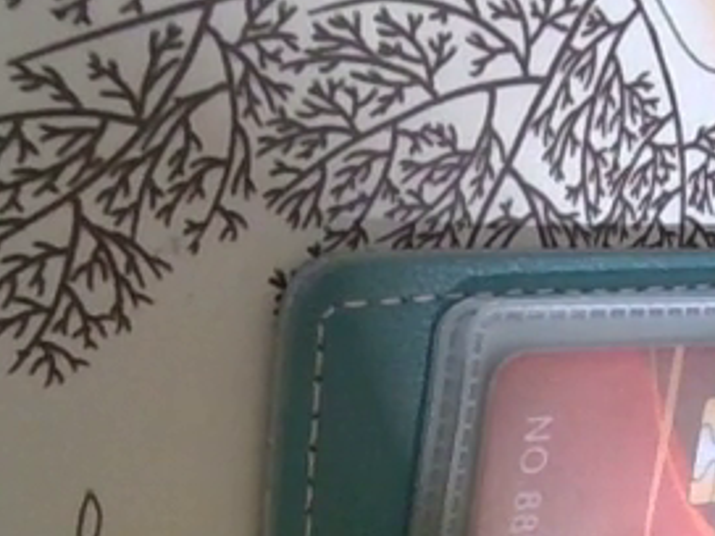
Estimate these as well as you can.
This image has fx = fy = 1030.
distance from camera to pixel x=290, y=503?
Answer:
About 0.086 meters.
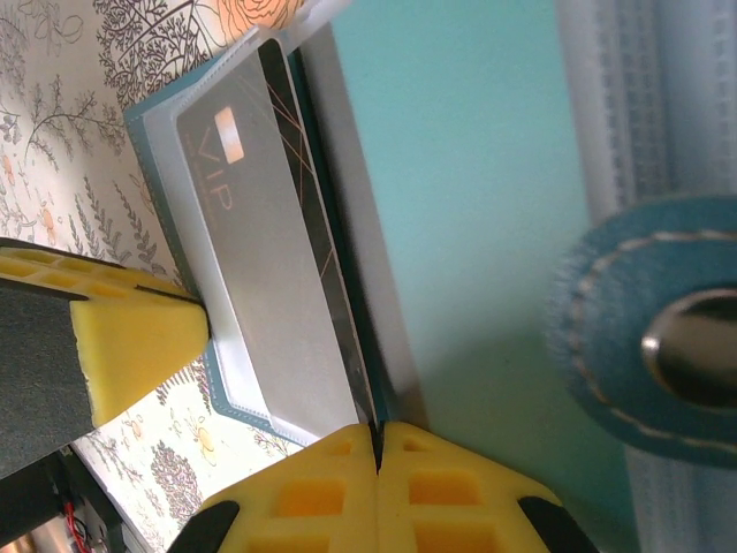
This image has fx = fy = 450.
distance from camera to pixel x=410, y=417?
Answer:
About 0.093 meters.
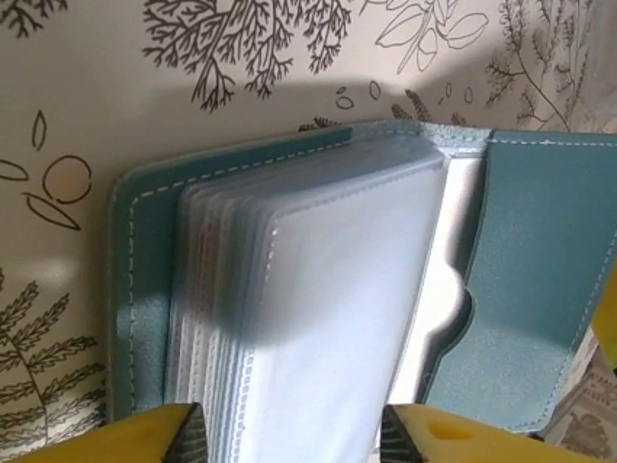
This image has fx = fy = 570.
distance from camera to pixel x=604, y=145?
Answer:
About 0.149 meters.
